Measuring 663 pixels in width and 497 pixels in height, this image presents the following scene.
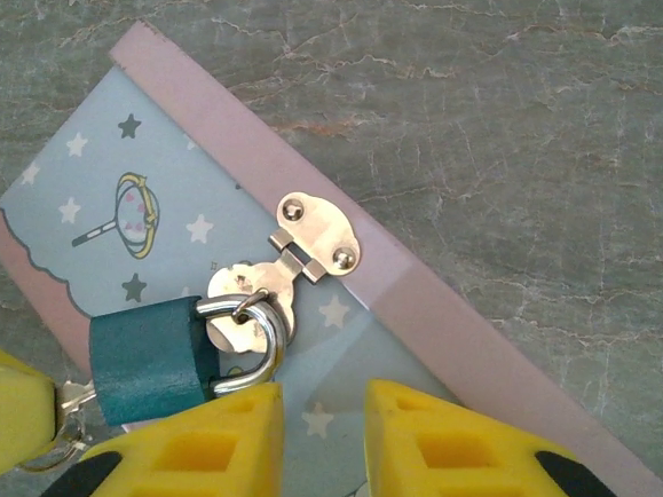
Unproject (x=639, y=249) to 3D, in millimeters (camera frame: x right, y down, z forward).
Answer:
(140, 0, 204)

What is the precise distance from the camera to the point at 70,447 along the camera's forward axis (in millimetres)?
240

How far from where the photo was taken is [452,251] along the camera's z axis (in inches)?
8.65

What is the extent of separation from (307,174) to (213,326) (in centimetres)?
4.3

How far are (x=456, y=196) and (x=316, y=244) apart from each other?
0.14 m

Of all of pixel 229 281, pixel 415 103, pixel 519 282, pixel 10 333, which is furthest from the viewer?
pixel 10 333

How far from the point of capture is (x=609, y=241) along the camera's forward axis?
0.21 metres

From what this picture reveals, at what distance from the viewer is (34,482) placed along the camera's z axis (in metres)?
0.24

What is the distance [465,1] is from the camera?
0.790 feet

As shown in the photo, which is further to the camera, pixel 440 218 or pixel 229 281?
pixel 440 218

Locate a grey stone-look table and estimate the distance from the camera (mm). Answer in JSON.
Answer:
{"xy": [503, 102], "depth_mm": 227}

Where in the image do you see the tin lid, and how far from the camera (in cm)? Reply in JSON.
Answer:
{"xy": [91, 199], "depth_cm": 12.4}

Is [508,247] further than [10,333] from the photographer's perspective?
No

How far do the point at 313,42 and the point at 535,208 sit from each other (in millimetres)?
152

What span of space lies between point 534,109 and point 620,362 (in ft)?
0.41

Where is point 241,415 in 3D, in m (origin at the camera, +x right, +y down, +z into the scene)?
(-0.016, 0.029, 0.077)

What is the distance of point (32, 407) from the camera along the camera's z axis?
0.10 meters

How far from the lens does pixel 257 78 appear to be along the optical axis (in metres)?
0.26

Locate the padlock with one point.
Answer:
(154,360)

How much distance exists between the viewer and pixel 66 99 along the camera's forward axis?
0.28 meters
